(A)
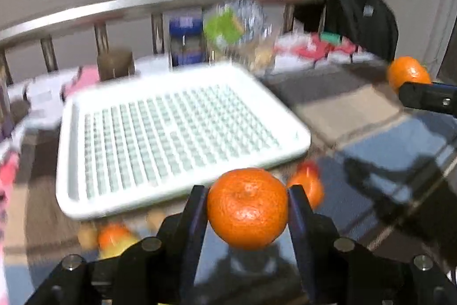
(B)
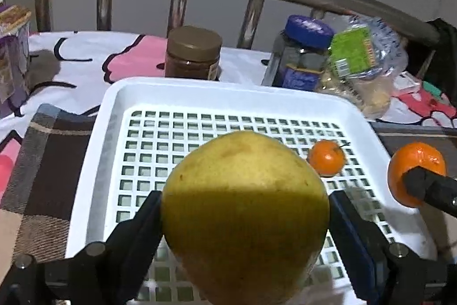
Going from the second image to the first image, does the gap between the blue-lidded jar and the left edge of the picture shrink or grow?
shrink
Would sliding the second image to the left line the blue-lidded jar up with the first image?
yes
